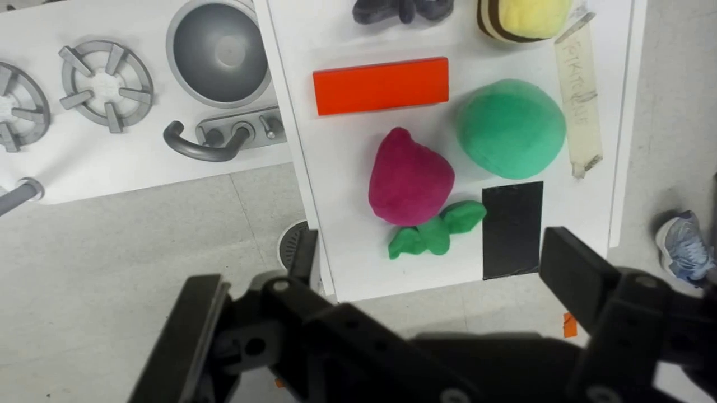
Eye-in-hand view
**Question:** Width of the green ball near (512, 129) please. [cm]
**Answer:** 6.5 centimetres

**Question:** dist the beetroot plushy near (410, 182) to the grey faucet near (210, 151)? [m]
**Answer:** 0.348 metres

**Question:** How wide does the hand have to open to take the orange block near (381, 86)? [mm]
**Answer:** 30 millimetres

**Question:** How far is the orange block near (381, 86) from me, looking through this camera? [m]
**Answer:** 0.280 metres

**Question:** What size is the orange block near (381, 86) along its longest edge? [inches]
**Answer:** 3.6 inches

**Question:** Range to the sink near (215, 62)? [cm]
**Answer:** 66.0 centimetres

